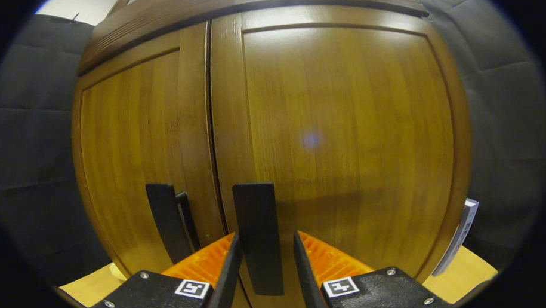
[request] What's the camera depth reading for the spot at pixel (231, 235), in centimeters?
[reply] 13.8 centimetres
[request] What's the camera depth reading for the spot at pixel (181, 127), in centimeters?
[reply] 16.3 centimetres
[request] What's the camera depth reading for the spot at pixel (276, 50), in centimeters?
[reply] 14.9 centimetres
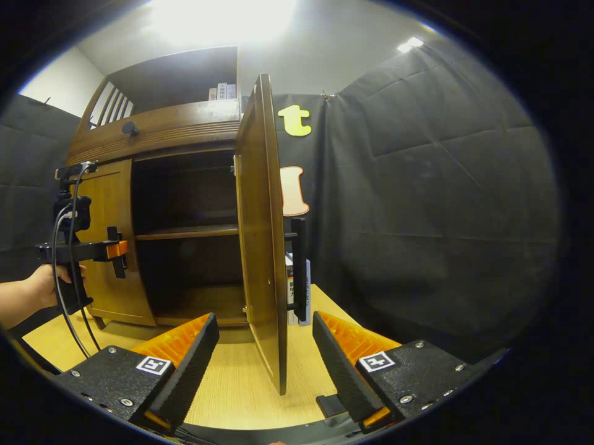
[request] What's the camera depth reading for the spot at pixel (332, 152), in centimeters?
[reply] 106.5 centimetres
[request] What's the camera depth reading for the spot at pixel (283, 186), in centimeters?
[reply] 111.6 centimetres
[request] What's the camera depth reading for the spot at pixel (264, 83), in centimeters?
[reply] 14.8 centimetres
